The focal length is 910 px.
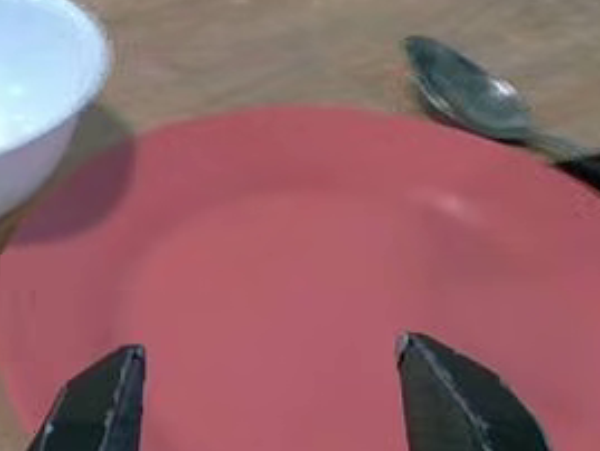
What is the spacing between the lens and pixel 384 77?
0.419 m

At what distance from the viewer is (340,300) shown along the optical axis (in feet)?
0.935

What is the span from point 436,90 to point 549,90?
0.185ft

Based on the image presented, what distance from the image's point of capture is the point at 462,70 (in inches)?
16.28

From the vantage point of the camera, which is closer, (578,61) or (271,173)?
(271,173)

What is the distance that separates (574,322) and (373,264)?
6.2cm

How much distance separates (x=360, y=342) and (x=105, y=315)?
0.245 feet

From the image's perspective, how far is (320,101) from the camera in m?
0.394

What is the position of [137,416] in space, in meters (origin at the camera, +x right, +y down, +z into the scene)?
(-0.016, 0.019, 0.089)

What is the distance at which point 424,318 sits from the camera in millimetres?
283

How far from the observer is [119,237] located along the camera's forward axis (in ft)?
0.944

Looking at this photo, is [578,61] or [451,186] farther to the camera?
[578,61]

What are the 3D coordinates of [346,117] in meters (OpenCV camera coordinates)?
(0.017, -0.040, 0.348)

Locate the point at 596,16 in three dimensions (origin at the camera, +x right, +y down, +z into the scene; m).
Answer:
(0.150, -0.106, 0.493)

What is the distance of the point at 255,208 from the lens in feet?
1.031

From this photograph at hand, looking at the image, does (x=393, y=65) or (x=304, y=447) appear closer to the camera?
(x=304, y=447)

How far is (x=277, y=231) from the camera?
0.307 metres

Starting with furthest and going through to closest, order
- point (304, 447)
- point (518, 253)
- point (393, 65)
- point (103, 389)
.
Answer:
point (393, 65)
point (518, 253)
point (304, 447)
point (103, 389)

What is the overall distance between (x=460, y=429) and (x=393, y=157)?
255mm

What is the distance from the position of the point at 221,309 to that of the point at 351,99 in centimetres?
15.3

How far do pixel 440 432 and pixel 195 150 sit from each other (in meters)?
0.246

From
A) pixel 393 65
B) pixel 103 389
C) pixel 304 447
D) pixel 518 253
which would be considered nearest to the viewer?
pixel 103 389

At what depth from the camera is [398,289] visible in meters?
0.292
